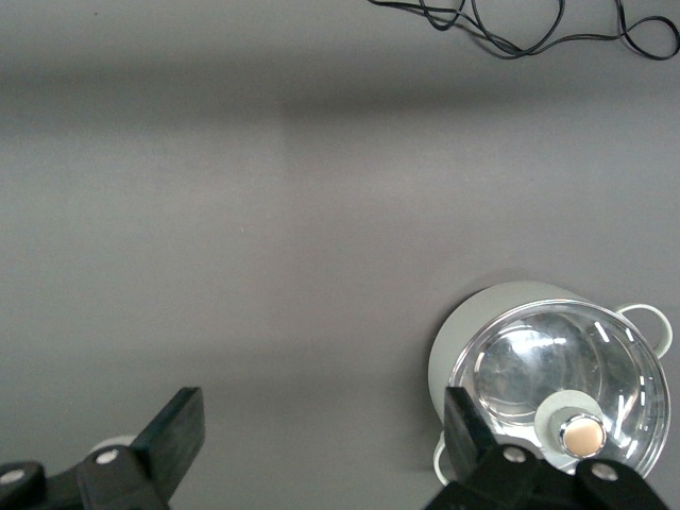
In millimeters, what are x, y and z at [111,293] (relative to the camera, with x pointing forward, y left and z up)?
(596, 339, -54)

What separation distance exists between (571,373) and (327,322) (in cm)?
32.7

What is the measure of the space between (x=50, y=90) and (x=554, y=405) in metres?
0.758

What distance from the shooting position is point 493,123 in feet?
1.826

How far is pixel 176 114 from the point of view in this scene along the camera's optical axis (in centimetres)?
57.5

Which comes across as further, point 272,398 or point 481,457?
point 272,398

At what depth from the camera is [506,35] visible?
547 millimetres

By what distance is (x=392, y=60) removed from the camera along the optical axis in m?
0.557

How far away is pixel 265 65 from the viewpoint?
0.565 m

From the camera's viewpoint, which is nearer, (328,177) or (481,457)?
(481,457)

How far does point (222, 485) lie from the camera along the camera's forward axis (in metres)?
0.609

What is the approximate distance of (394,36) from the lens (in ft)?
1.820

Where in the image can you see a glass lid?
(558, 372)

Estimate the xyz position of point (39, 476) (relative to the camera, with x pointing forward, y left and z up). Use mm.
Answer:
(103, 77, -56)

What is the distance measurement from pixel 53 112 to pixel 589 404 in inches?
30.32

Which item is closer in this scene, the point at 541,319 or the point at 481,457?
the point at 481,457

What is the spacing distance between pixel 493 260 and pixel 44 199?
2.130 ft

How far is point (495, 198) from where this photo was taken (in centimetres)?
56.3
